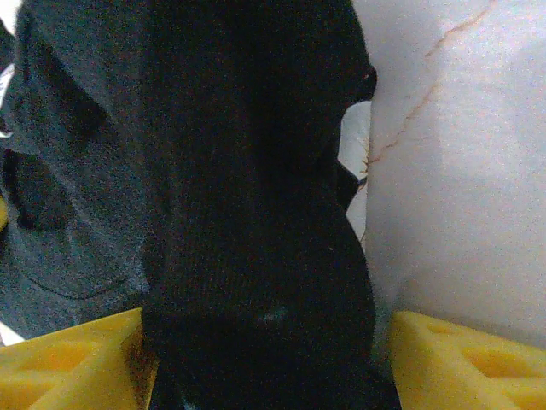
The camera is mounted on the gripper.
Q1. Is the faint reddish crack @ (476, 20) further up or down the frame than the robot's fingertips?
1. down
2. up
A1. 2.

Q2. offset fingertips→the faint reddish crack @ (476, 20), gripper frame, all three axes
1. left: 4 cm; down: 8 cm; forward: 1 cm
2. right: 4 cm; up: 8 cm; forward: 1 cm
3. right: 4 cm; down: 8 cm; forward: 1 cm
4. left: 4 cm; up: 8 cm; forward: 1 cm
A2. 2.

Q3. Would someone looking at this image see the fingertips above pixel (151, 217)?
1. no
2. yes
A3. 1.

